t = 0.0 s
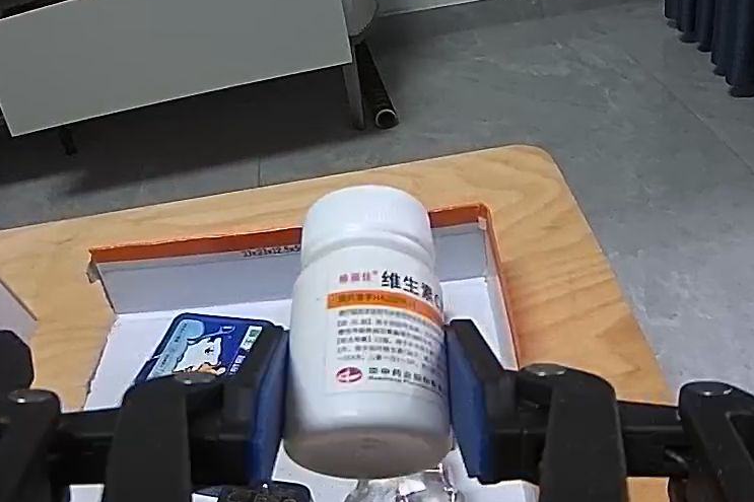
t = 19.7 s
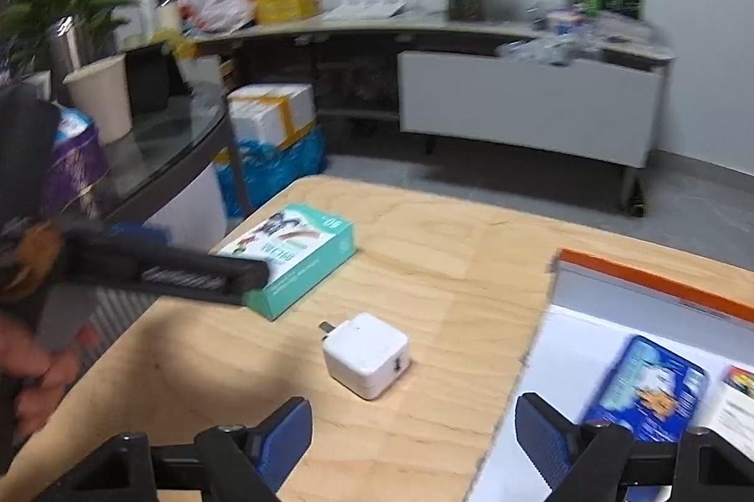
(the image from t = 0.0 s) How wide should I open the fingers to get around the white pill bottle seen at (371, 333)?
~2.7 cm
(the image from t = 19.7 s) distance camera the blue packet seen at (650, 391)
~22.4 cm
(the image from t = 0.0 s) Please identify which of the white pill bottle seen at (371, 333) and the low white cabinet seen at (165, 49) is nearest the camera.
the white pill bottle
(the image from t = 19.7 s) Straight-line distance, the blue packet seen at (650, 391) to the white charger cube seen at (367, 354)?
~16.2 cm
